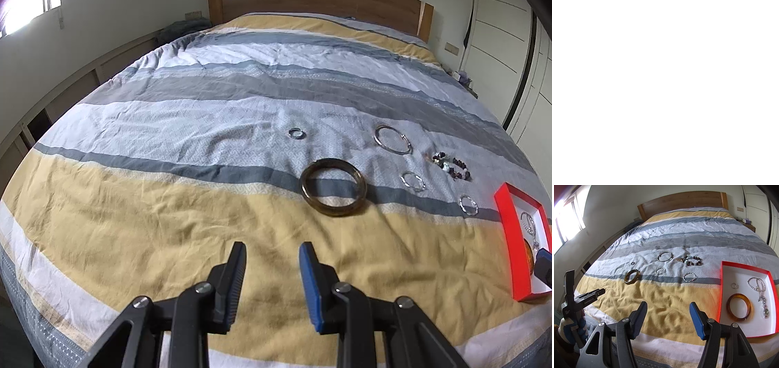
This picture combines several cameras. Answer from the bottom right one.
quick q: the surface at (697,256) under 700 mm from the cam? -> Yes.
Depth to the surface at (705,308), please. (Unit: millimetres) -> 189 mm.
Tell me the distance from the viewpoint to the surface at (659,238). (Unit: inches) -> 21.8 in.
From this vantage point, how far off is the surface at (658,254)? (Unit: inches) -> 15.8 in.
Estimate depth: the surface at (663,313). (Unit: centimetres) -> 20.5 cm.
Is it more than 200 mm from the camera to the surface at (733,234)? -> Yes.
